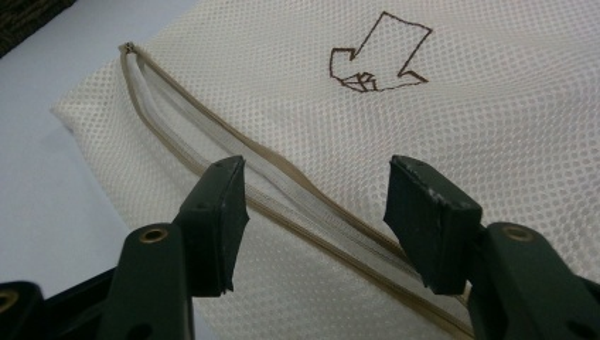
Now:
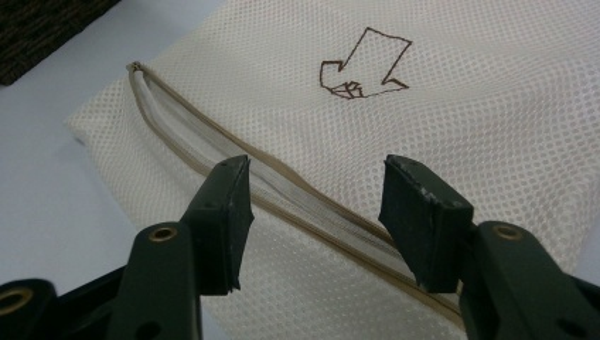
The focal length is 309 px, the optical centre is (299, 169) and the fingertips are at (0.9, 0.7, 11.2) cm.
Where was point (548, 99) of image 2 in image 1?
[586, 101]
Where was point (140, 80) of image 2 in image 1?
[133, 63]
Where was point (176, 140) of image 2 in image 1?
[169, 135]
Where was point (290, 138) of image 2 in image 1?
[296, 133]
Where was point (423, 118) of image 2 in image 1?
[445, 118]
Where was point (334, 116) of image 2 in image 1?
[345, 111]
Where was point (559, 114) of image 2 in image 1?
[597, 118]
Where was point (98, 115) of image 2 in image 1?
[88, 101]
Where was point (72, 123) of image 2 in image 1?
[60, 109]
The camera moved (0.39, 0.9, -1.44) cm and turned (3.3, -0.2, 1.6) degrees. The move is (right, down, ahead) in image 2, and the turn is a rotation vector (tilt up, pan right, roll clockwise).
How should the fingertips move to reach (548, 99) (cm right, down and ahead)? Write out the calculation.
In image 1: (586, 101)
Lens distortion: small
With the camera's turn undone = (586, 101) rotated by (-3.3, 0.2, -1.6) degrees = (583, 111)
Disparity in x = 583 - 548 = 35 px
Pixels from centre = 583 - 299 = 284 px
Depth = (focal length * move right - pixels from centre * move ahead) / disparity = (309 * 0.39 - 284 * (-1.44)) / 35 = (120.51 - (-408.96)) / 35 = 529.47 / 35 = 15.1 cm
Right of the camera ≈ 12.3 cm
Down from the camera ≈ -3.5 cm
Offset = (right, down, depth) - fingertips = (12.3, -3.5, 15.1) - (0.9, 0.7, 11.2) = (11.4, -4.2, 3.9) cm
Between the fingers? no
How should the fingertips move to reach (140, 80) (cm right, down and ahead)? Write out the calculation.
In image 1: (133, 63)
Lens distortion: small
With the camera's turn undone = (133, 63) rotated by (-3.3, 0.2, -1.6) degrees = (135, 87)
Disparity in y = 87 - 80 = 7 px, too small to triangulate
Depth by eye ≈ 21.4 cm
Right of the camera ≈ -11.1 cm
Down from the camera ≈ -6.3 cm
Offset = (right, down, depth) - fingertips = (-11.1, -6.3, 21.4) - (0.9, 0.7, 11.2) = (-12.0, -7.0, 10.2) cm
Between the fingers? no
